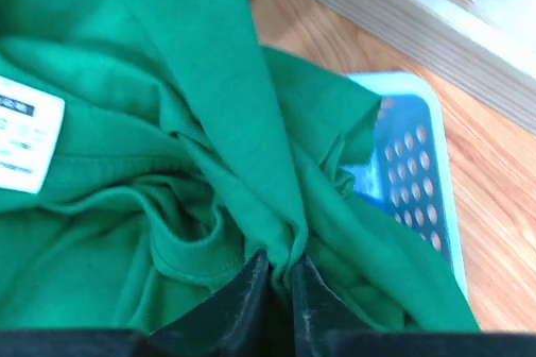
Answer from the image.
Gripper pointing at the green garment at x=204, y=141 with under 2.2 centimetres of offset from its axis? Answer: No.
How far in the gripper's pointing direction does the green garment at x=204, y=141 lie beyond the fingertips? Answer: 2.2 centimetres.
